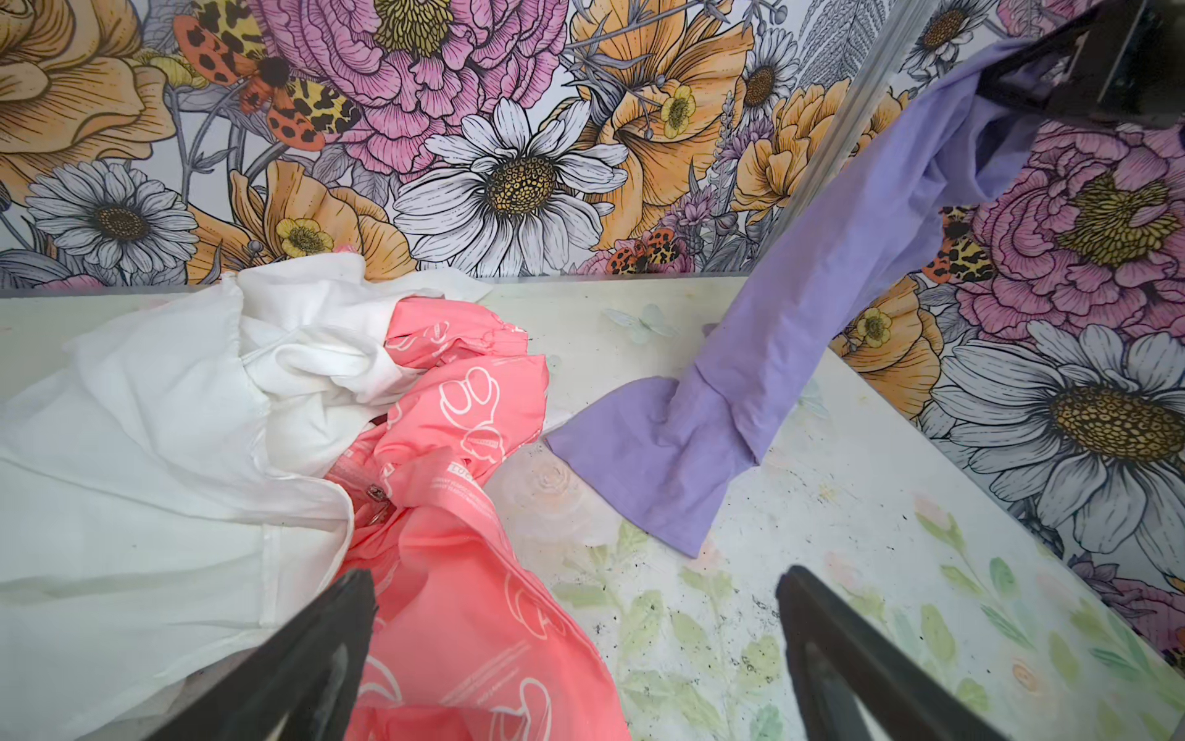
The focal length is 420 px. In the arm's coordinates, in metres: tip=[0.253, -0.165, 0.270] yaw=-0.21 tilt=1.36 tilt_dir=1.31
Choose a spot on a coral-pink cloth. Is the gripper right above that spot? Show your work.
Coral-pink cloth: pixel (483, 665)
Where the gripper would land: (512, 722)
Offset right in the picture ~ -0.014 m
Offset up in the picture ~ 0.016 m
Picture right, in the arm's axes = (cos(yaw), sin(yaw)) = (cos(-0.21), sin(-0.21)) = (0.978, -0.208)
Picture up, in the arm's axes = (-sin(yaw), cos(yaw)) = (0.208, 0.978)
Move = offset right * picture right + offset up * picture up = -0.014 * (0.978, -0.208) + 0.016 * (0.208, 0.978) = (-0.010, 0.019) m
New position = tip + move = (0.253, -0.165) + (-0.010, 0.019) = (0.243, -0.146) m
Distance to move = sqrt((-0.010)**2 + 0.019**2) = 0.021 m
Lined up (within 0.02 m)? 0.021 >= 0.02, so no
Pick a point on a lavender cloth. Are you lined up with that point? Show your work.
Lavender cloth: pixel (660, 446)
Where the gripper would land: (512, 722)
Offset right in the picture ~ 0.159 m
Offset up in the picture ~ 0.269 m
Picture right, in the arm's axes = (cos(yaw), sin(yaw)) = (cos(-0.21), sin(-0.21)) = (0.978, -0.208)
Picture up, in the arm's axes = (-sin(yaw), cos(yaw)) = (0.208, 0.978)
Move = offset right * picture right + offset up * picture up = 0.159 * (0.978, -0.208) + 0.269 * (0.208, 0.978) = (0.211, 0.230) m
New position = tip + move = (0.253, -0.165) + (0.211, 0.230) = (0.464, 0.065) m
Distance to move = sqrt(0.211**2 + 0.230**2) = 0.312 m
Lined up (within 0.02 m)? 0.312 >= 0.02, so no
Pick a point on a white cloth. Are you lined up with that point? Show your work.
White cloth: pixel (174, 531)
Where the gripper would land: (512, 722)
Offset right in the picture ~ -0.178 m
Offset up in the picture ~ 0.074 m
Picture right, in the arm's axes = (cos(yaw), sin(yaw)) = (cos(-0.21), sin(-0.21)) = (0.978, -0.208)
Picture up, in the arm's axes = (-sin(yaw), cos(yaw)) = (0.208, 0.978)
Move = offset right * picture right + offset up * picture up = -0.178 * (0.978, -0.208) + 0.074 * (0.208, 0.978) = (-0.159, 0.109) m
New position = tip + move = (0.253, -0.165) + (-0.159, 0.109) = (0.094, -0.056) m
Distance to move = sqrt((-0.159)**2 + 0.109**2) = 0.193 m
Lined up (within 0.02 m)? 0.193 >= 0.02, so no
